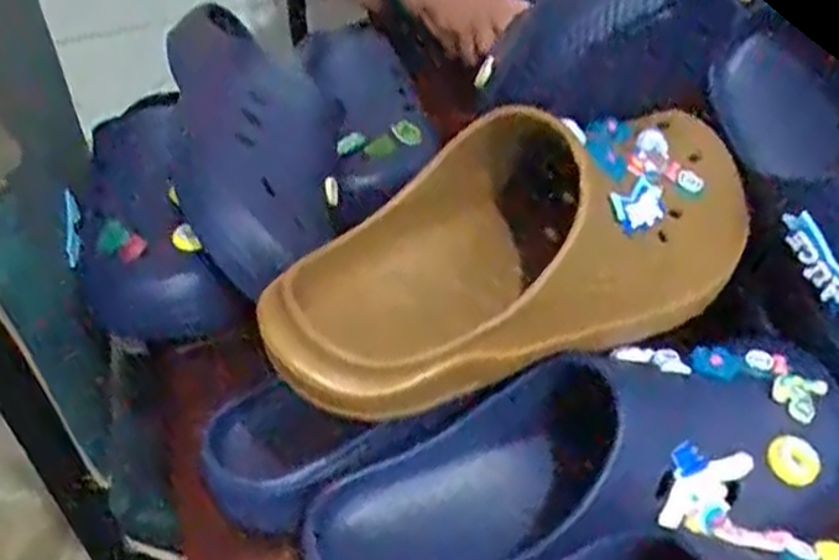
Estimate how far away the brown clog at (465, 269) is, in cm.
45.0
